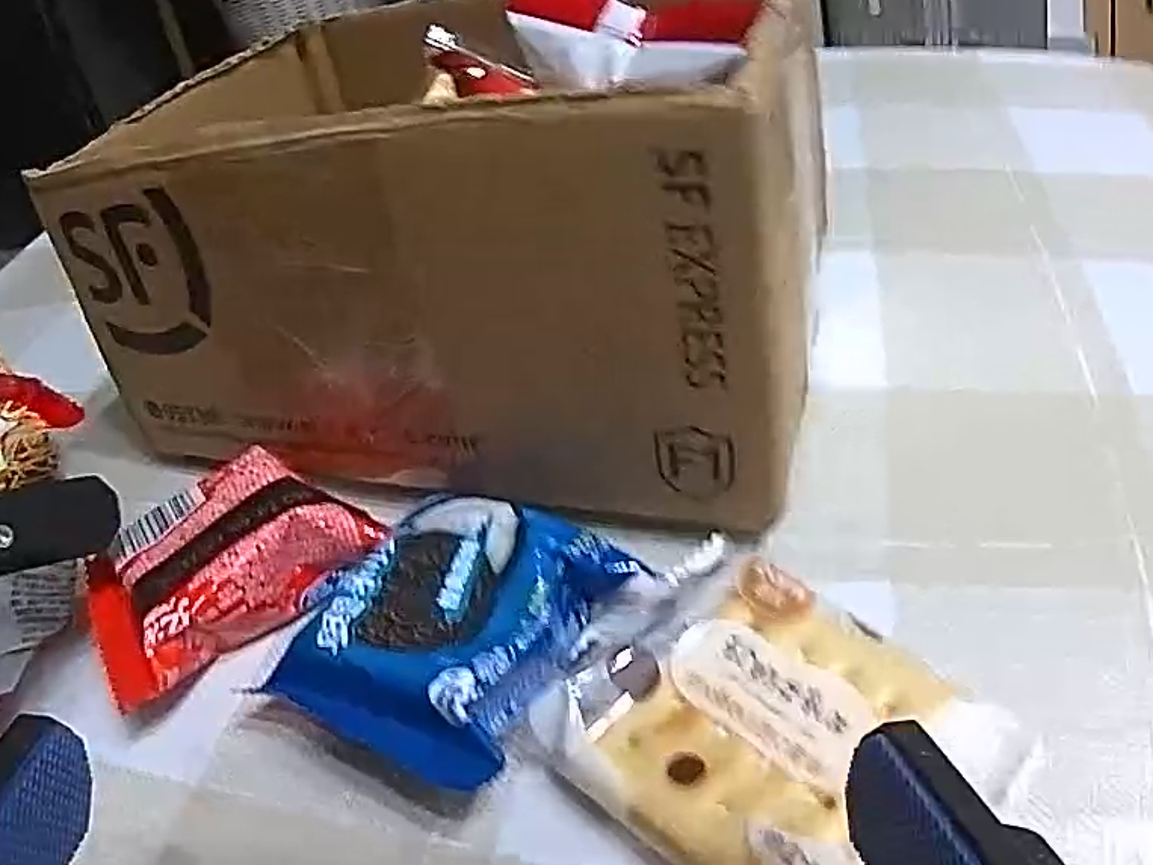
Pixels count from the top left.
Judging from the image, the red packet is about 70 millimeters long.
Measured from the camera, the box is 192 millimeters away.
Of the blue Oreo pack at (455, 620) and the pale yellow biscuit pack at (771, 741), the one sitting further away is the blue Oreo pack.
